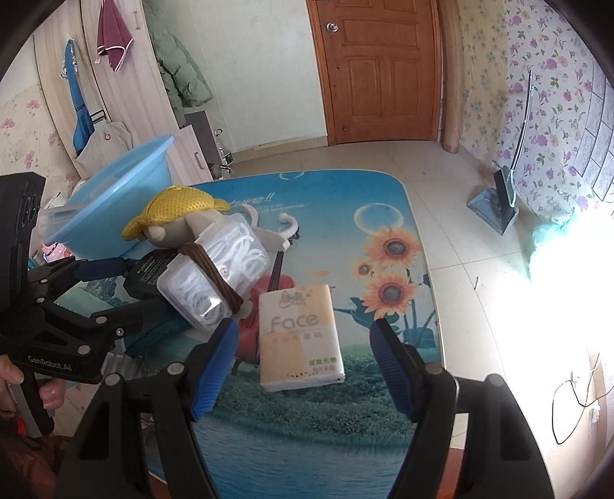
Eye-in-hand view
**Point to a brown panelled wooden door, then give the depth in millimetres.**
[378, 73], 1102 mm

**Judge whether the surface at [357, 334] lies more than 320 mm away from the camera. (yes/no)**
no

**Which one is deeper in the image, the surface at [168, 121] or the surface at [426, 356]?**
That's the surface at [168, 121].

